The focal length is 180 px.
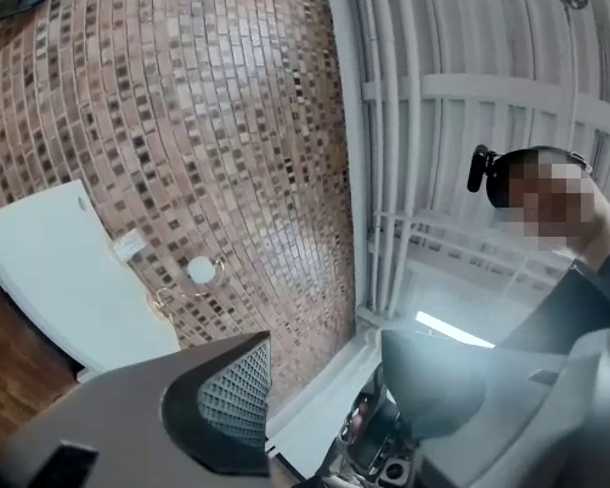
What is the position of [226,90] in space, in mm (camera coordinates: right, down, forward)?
(-400, -727, 702)

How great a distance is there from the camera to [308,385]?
2.55m

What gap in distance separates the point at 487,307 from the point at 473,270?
65.2 centimetres

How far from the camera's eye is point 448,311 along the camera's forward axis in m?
2.01

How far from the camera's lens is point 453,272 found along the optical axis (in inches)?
59.79

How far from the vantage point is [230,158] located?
2.810ft

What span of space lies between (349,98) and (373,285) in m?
2.09

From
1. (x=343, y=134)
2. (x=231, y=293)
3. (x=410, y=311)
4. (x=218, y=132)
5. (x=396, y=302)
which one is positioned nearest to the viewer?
(x=218, y=132)

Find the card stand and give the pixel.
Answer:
(128, 247)

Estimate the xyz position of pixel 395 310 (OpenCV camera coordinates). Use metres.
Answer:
(1.263, 0.959, 2.323)

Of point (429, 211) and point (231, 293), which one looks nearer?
point (231, 293)

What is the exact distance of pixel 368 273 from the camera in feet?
8.10

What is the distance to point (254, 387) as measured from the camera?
0.09 metres

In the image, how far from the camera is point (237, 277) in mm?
1135

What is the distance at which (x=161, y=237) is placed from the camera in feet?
2.52

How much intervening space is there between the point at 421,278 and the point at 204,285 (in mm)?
2448

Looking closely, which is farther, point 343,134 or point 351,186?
point 351,186

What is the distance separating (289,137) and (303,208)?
483 mm
